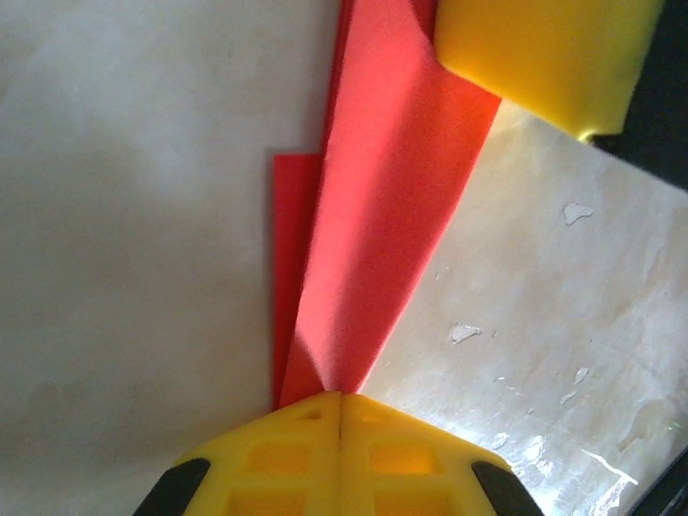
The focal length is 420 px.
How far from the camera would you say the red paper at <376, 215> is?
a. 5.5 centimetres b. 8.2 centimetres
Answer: b
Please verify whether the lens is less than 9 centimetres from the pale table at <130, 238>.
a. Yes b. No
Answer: a
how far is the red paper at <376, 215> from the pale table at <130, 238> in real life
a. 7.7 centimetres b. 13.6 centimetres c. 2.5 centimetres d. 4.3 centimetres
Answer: d
